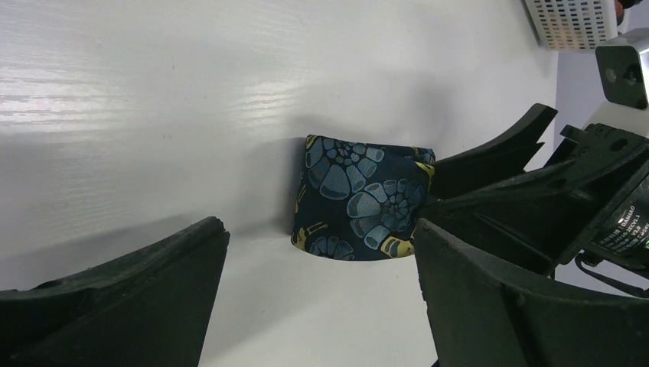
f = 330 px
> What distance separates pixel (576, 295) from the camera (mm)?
approximately 63 millimeters
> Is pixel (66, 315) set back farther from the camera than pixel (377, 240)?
no
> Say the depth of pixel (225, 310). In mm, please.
approximately 189 millimeters
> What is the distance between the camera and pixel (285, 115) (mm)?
approximately 206 millimeters
